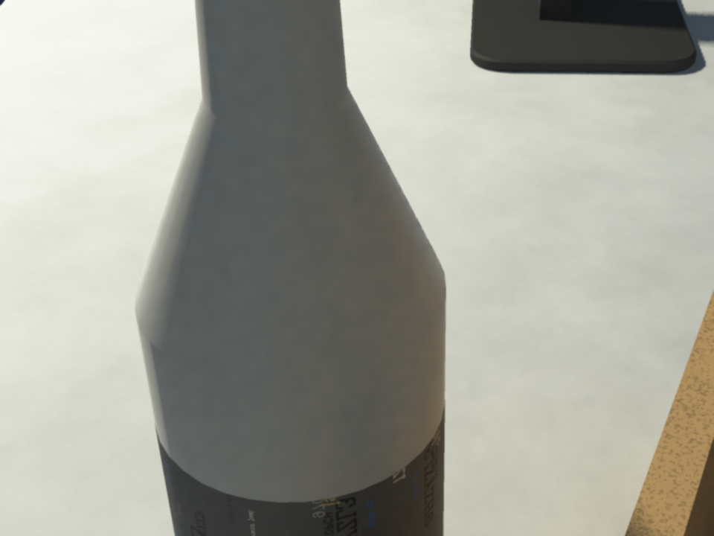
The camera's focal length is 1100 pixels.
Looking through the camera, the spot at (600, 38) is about 85 cm away.
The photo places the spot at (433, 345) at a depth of 26 cm.
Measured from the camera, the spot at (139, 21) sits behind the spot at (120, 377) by 40 cm.
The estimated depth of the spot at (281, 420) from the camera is 24 cm.
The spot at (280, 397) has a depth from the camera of 24 cm.
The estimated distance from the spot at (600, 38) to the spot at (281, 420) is 68 cm.
